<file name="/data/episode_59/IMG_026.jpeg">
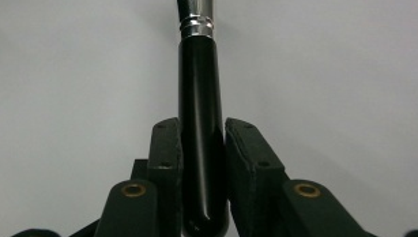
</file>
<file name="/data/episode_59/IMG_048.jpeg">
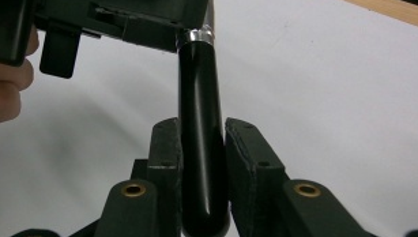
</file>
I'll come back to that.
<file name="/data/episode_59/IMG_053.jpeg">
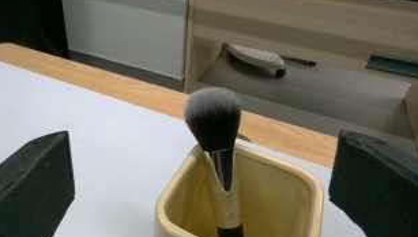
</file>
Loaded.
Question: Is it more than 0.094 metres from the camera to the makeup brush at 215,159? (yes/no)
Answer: Yes

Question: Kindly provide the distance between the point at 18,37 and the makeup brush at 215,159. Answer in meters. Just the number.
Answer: 1.520

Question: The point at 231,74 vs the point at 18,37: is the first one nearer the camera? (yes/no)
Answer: No

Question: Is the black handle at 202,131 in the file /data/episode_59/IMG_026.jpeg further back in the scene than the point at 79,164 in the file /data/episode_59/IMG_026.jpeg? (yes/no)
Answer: No

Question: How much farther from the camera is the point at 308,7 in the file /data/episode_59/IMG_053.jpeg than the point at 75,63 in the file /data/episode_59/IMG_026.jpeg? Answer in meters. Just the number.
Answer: 1.031

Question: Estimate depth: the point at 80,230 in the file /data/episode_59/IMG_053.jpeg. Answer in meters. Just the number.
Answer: 0.247

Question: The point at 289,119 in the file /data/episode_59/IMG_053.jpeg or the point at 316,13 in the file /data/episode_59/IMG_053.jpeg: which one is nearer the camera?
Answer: point at 316,13 in the file /data/episode_59/IMG_053.jpeg

